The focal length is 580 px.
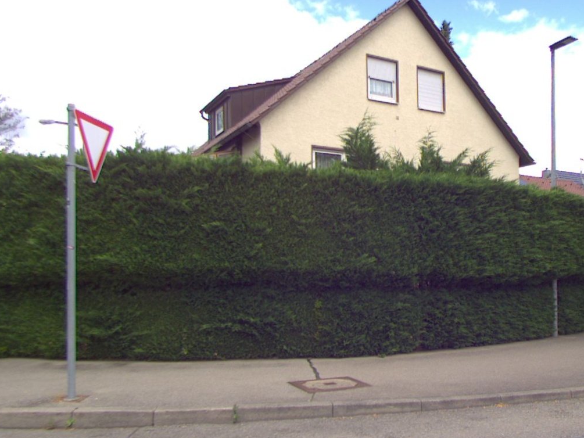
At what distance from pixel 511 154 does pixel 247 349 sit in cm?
1423

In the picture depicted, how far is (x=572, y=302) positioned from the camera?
11.7m

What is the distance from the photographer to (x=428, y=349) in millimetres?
9252

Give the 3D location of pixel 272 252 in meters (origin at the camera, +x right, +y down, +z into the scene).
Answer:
(-0.26, 0.48, 8.51)

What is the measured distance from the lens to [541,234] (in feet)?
34.5

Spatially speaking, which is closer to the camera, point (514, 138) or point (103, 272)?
point (103, 272)

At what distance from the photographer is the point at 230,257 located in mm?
8427

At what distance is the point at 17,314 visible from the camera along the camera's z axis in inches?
363

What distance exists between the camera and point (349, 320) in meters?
8.92

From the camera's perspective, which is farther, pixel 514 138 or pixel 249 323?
pixel 514 138

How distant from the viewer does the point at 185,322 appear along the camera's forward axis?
872 cm

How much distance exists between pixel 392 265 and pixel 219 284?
8.74 feet

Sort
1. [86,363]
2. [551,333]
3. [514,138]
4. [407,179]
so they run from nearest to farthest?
[86,363] < [407,179] < [551,333] < [514,138]

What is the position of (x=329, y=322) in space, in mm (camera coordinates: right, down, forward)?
(598, 1547, 8879)

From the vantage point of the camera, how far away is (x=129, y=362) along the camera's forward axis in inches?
337

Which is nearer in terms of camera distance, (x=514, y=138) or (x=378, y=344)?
(x=378, y=344)

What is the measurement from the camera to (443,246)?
935 centimetres

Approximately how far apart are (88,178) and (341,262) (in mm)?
3739

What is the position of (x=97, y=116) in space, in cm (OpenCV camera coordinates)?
(-223, -114, 725)

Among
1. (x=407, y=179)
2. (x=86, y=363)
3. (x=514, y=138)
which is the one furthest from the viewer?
(x=514, y=138)

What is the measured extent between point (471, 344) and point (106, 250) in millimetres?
6158

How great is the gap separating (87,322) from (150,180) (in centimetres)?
226

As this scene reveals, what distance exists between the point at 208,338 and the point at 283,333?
3.58 feet
